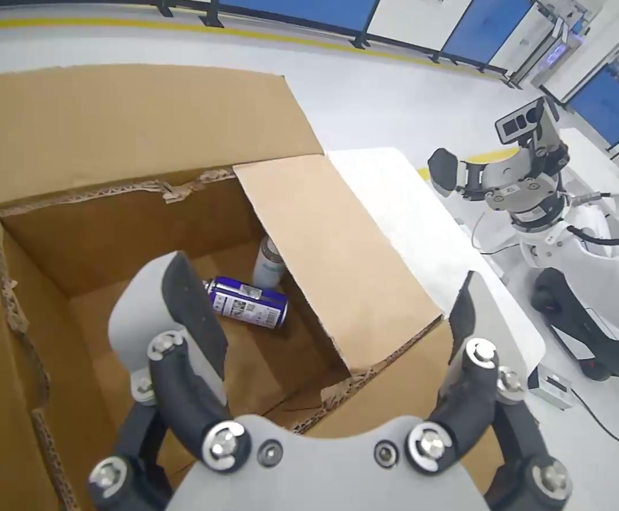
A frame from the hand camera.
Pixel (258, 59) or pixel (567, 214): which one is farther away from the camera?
pixel (258, 59)
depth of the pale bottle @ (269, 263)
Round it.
32 centimetres
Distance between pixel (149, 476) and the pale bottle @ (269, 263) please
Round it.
26 centimetres
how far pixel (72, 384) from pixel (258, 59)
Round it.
232 centimetres
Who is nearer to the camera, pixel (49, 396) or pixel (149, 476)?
pixel (149, 476)
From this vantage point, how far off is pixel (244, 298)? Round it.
32 centimetres
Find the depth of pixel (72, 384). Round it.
21 centimetres
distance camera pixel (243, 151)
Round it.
29 centimetres
